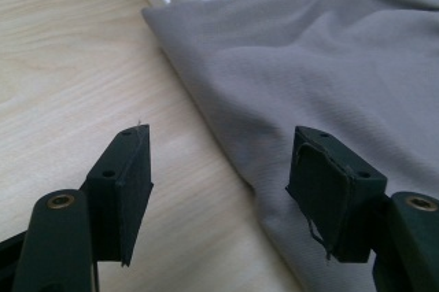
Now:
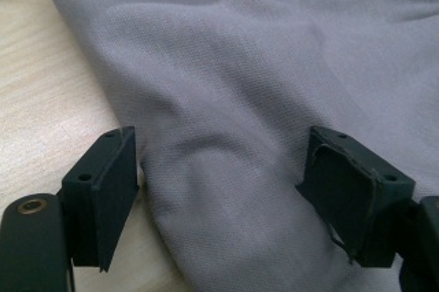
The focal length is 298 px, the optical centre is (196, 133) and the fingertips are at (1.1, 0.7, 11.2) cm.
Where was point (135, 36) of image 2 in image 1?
[240, 72]
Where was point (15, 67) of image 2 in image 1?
[126, 96]
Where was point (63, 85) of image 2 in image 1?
[167, 111]
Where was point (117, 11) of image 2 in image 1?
[224, 53]
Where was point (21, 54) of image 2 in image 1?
[128, 84]
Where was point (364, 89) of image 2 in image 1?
[416, 113]
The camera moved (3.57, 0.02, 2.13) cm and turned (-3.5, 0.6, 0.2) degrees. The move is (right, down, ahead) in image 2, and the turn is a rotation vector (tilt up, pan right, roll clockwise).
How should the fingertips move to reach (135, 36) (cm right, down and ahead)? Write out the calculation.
Same point in image 1: (240, 72)
Lens distortion: small
With the camera's turn undone = (240, 72) rotated by (3.5, -0.6, -0.2) degrees = (237, 53)
Disparity in x = 237 - 135 = 102 px
Pixels from centre = 237 - 196 = 41 px
Depth = (focal length * move right - pixels from centre * move ahead) / disparity = (298 * 3.57 - 41 * 2.13) / 102 = (1063.86 - 87.33) / 102 = 976.53 / 102 = 9.6 cm
Right of the camera = (x - centre x) * depth / focal length = (135 - 196) * 9.6 / 298 = -2.0 cm
Down from the camera = (y - centre y) * depth / focal length = (36 - 133) * 9.6 / 298 = -3.1 cm
Offset = (right, down, depth) - fingertips = (-2.0, -3.1, 9.6) - (1.1, 0.7, 11.2) = (-3.1, -3.8, -1.6) cm
Between the fingers? no
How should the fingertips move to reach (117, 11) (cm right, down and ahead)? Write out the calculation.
Same point in image 1: (224, 53)
Lens distortion: small
With the camera's turn undone = (224, 53) rotated by (3.5, -0.6, -0.2) degrees = (221, 33)
Disparity in x = 221 - 117 = 104 px
Pixels from centre = 221 - 196 = 25 px
Depth = (focal length * move right - pixels from centre * move ahead) / disparity = (298 * 3.57 - 25 * 2.13) / 104 = (1063.86 - 53.25) / 104 = 1010.61 / 104 = 9.7 cm
Right of the camera = (x - centre x) * depth / focal length = (117 - 196) * 9.7 / 298 = -2.6 cm
Down from the camera = (y - centre y) * depth / focal length = (11 - 133) * 9.7 / 298 = -4.0 cm
Offset = (right, down, depth) - fingertips = (-2.6, -4.0, 9.7) - (1.1, 0.7, 11.2) = (-3.7, -4.7, -1.5) cm
Between the fingers? no
